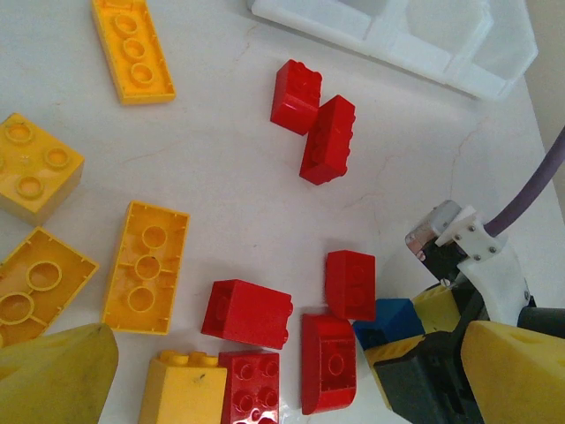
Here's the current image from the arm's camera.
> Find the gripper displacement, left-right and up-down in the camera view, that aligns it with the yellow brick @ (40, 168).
Left: 4.1 in and up: 1.0 in.
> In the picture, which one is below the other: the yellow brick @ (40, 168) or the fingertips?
The fingertips.
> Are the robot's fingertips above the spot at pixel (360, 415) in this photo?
Yes.
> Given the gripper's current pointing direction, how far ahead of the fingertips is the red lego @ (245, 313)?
3.0 in.
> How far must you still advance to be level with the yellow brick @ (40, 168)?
2.7 in.
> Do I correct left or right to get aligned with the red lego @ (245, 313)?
Left.
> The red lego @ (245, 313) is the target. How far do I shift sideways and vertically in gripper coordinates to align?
Left: 0.9 in and down: 2.4 in.
